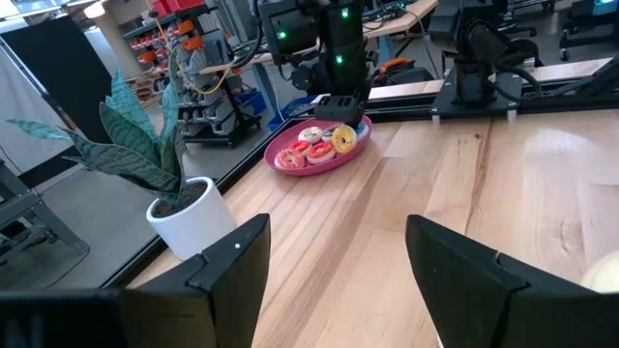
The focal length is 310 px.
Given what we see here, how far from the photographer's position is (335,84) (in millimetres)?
458

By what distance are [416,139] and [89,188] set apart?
4.182m

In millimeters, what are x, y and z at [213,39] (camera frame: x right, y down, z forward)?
(-854, -1196, 2694)

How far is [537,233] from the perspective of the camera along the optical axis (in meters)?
0.290

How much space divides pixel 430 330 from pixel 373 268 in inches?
3.21

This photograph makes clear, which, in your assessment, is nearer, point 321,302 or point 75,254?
point 321,302

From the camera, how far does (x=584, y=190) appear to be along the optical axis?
0.313 meters

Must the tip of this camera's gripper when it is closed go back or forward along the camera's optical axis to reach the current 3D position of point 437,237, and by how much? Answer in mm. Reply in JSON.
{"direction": "back", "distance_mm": 24}

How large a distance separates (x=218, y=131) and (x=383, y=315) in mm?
3369

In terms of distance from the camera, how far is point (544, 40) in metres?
3.007

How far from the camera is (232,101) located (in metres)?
3.324

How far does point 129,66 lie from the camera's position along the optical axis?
11.975 ft

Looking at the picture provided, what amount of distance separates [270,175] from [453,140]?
302 mm

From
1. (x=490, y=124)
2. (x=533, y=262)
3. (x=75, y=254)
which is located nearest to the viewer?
(x=533, y=262)

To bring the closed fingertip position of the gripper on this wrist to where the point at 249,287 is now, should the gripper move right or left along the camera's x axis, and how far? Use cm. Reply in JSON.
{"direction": "left", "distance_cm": 2.7}

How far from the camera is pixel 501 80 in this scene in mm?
519

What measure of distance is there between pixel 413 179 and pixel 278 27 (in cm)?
26.2

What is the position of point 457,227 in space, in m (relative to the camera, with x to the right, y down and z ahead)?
(0.152, 0.053, 0.326)

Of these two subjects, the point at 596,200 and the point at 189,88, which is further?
the point at 189,88

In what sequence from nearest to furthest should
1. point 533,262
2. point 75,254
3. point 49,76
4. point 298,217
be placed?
point 533,262, point 298,217, point 75,254, point 49,76

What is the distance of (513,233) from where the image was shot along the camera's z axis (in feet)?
0.980

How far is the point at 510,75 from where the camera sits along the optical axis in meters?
0.526

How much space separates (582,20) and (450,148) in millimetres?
3579

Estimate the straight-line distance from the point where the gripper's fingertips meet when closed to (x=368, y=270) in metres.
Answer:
0.227

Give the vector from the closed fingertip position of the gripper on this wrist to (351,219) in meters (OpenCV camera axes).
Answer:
(0.039, 0.034, 0.281)

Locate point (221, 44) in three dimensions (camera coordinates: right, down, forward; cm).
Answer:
(-76.8, -111.8, 263.1)
